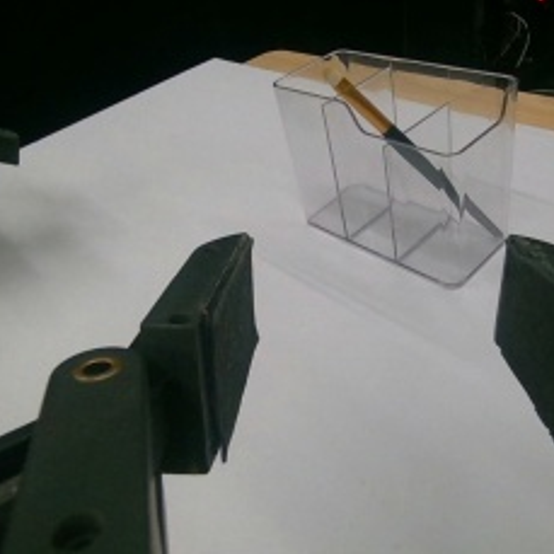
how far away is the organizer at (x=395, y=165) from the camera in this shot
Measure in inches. 10.7 in
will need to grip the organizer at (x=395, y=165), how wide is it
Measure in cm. 13.2 cm
